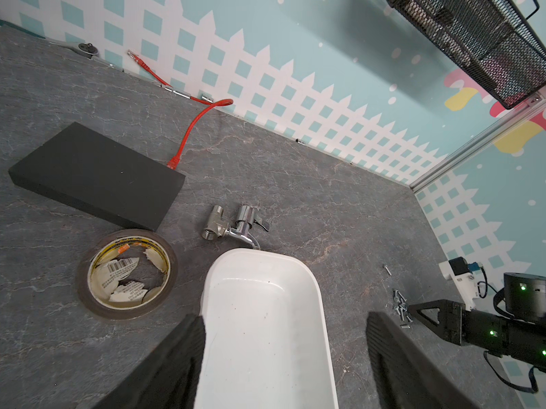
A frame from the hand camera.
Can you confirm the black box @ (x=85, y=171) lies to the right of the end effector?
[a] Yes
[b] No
b
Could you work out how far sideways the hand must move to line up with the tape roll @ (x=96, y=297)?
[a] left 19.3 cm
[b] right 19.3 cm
a
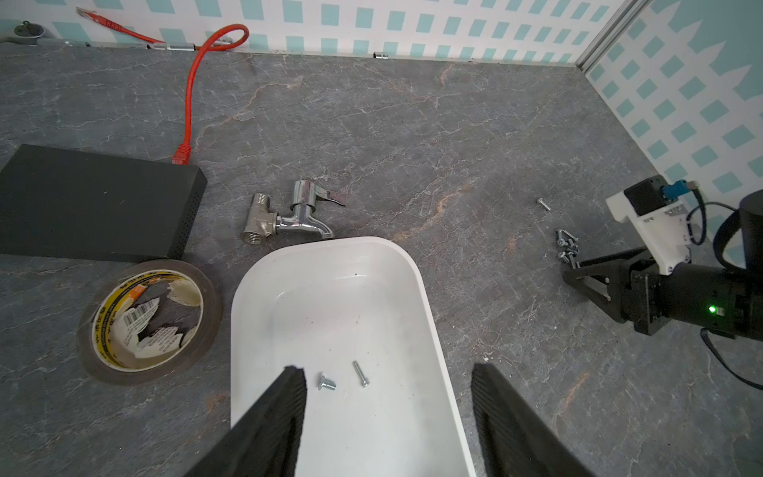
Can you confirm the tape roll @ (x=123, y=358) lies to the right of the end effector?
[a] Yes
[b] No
b
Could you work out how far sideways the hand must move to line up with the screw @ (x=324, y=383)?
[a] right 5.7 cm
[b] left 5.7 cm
b
